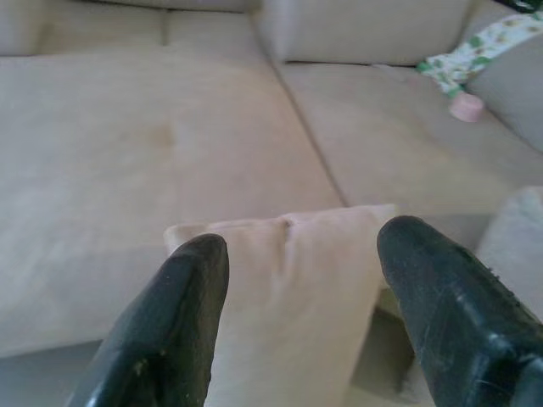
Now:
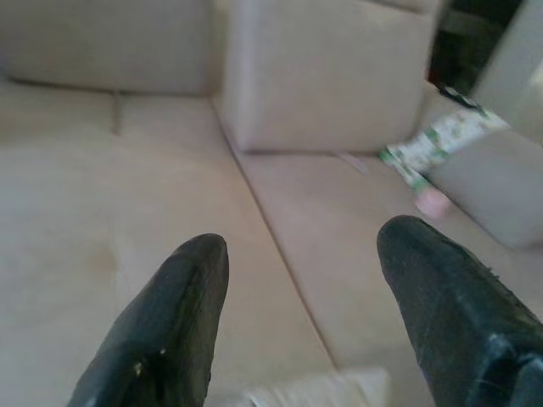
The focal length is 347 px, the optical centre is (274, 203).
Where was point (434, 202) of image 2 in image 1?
[467, 107]
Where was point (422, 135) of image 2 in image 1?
[465, 44]
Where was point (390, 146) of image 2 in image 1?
[429, 58]
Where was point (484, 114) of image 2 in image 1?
[536, 17]
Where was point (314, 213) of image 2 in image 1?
[346, 115]
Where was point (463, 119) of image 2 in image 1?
[511, 25]
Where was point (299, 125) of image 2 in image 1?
[335, 34]
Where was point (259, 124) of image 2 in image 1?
[296, 32]
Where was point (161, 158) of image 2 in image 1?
[206, 66]
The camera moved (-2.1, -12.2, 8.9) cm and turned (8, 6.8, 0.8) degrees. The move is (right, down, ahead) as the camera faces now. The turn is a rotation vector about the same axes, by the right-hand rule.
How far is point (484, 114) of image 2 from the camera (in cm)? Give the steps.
Match in image 1: (536, 17)
Lens distortion: small
Without the rotation = (536, 17) rotated by (-8, -6.8, -0.8) degrees = (462, 83)
Parallax in y = 83 - 114 = -31 px
Pixels from centre = 83 - 203 = -120 px
Depth = (focal length * move down - pixels from centre * move ahead) / parallax = (347 * (-12.2) - (-120) * 8.9) / (-31) = (-4233.4 - (-1068)) / (-31) = -3165.4 / (-31) = 102.1 cm
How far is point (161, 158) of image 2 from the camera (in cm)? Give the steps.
Match in image 1: (206, 66)
Lens distortion: small
Without the rotation = (206, 66) rotated by (-8, -6.8, -0.8) degrees = (164, 117)
Parallax in y = 117 - 158 = -41 px
Pixels from centre = 117 - 203 = -86 px
Depth = (focal length * move down - pixels from centre * move ahead) / parallax = (347 * (-12.2) - (-86) * 8.9) / (-41) = (-4233.4 - (-765.4)) / (-41) = -3468 / (-41) = 84.6 cm
